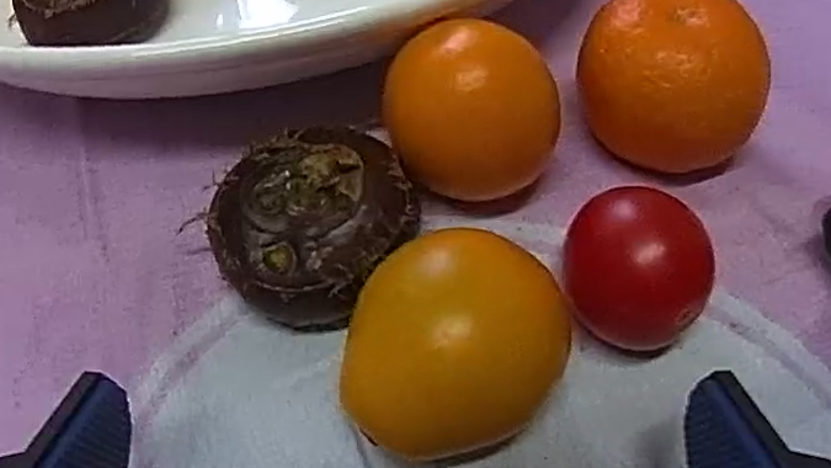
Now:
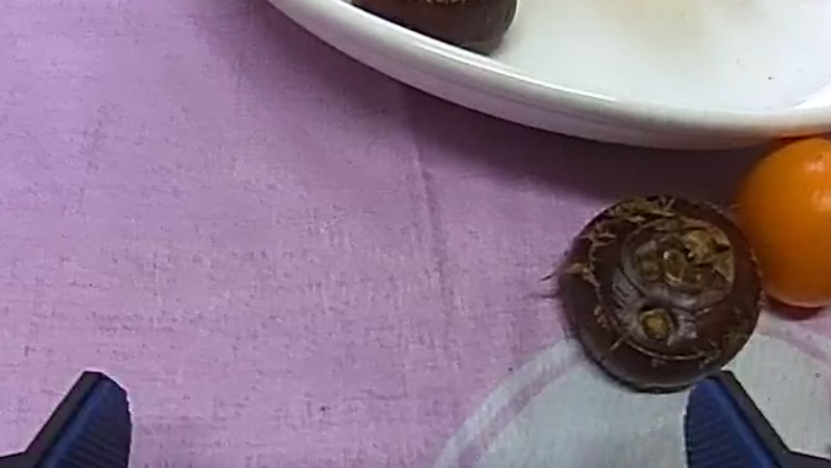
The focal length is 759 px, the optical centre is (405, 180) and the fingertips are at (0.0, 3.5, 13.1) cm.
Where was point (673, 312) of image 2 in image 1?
[298, 242]
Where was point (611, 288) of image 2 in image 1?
[238, 233]
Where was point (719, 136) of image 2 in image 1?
[368, 46]
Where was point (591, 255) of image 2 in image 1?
[216, 204]
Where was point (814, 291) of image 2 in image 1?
[492, 179]
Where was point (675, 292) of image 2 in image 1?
[298, 222]
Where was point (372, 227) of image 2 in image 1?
[45, 230]
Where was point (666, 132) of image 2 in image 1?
[309, 60]
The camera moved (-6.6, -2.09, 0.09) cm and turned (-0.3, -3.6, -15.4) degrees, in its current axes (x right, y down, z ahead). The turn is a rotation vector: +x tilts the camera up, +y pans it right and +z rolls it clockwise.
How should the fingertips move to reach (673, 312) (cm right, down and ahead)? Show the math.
Match in image 1: (298, 242)
Lens distortion: small
Without the rotation = (298, 242) rotated by (0.3, 3.6, 15.4) degrees = (334, 214)
Disparity in x = 334 - 673 = -339 px
Pixels from centre = 334 - 405 = -71 px
Depth = (focal length · move right - pixels from centre · move ahead) / disparity = (759 · (-6.6) - (-71) · 0.09) / (-339) = (-5009.4 - (-6.39)) / (-339) = -5003.01 / (-339) = 14.8 cm
Right of the camera ≈ 5.5 cm
Down from the camera ≈ 2.7 cm
Offset = (right, down, depth) - fingertips = (5.5, 2.7, 14.8) - (0.0, 3.5, 13.1) = (5.5, -0.8, 1.7) cm
Would closing now pinch that exact spot? no
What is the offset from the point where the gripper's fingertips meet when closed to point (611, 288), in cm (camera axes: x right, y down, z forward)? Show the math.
Match in image 1: (238, 233)
Lens distortion: small
Without the rotation = (238, 233) rotated by (0.3, 3.6, 15.4) degrees = (279, 189)
Disparity in x = 279 - 611 = -332 px
Pixels from centre = 279 - 405 = -126 px
Depth = (focal length · move right - pixels from centre · move ahead) / disparity = (759 · (-6.6) - (-126) · 0.09) / (-332) = (-5009.4 - (-11.34)) / (-332) = -4998.06 / (-332) = 15.1 cm
Right of the camera = (x - centre x) · depth / focal length = (611 - 405) · 15.1 / 759 = 4.1 cm
Down from the camera = (y - centre y) · depth / focal length = (288 - 180) · 15.1 / 759 = 2.1 cm
Offset = (right, down, depth) - fingertips = (4.1, 2.1, 15.1) - (0.0, 3.5, 13.1) = (4.1, -1.4, 2.0) cm
Would closing now pinch that exact spot? no
